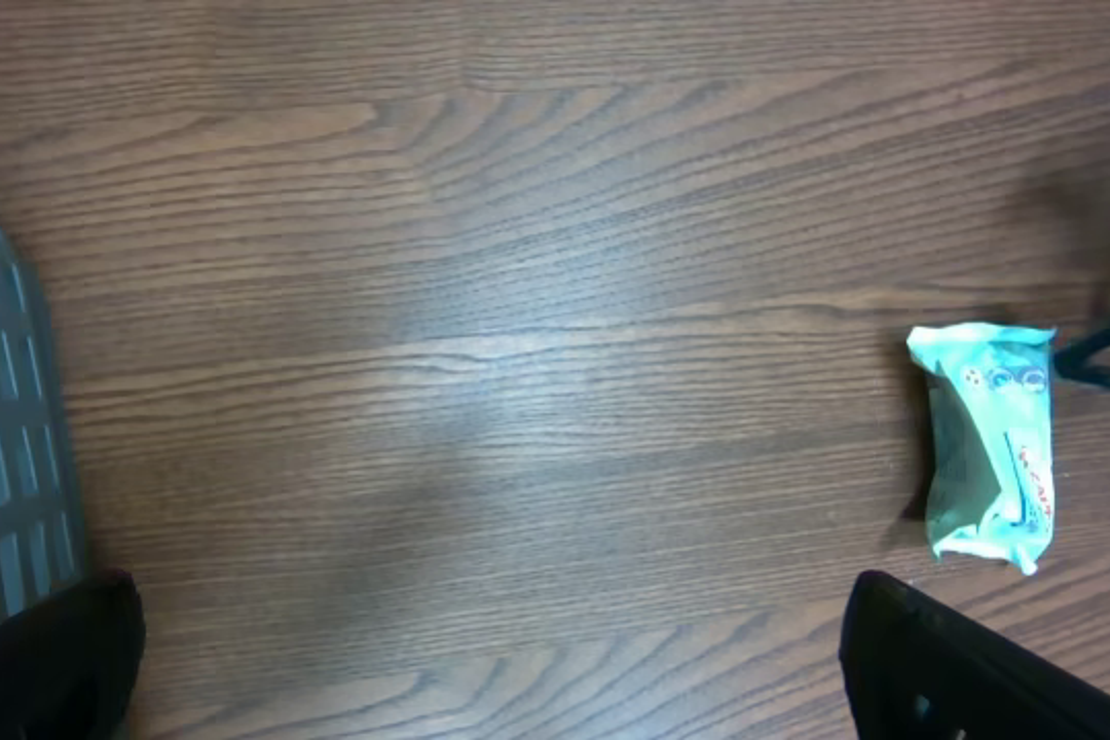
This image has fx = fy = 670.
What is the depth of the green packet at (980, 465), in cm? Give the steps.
Real span ≈ 12.3 cm
Opposite edges: (980, 323), (980, 556)
Span in the image = 556 - 323 = 233 px
Depth = focal length × real span / span in the image = 670 × 12.3 / 233 = 35.4 cm
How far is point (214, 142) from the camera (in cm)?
32.4
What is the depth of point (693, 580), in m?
0.346
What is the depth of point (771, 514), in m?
0.351
